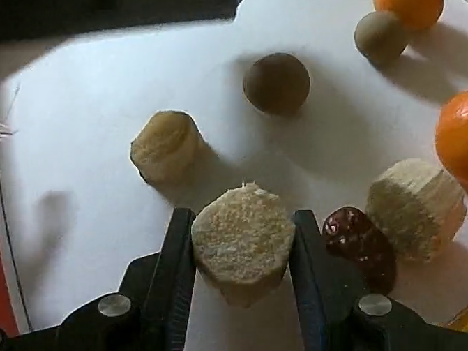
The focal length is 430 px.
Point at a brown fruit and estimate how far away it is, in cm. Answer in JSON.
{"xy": [275, 83], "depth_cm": 15.2}
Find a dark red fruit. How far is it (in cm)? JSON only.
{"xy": [353, 237], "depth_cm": 12.0}
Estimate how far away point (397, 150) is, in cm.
15.2
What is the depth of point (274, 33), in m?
0.202
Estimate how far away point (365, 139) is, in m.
0.157
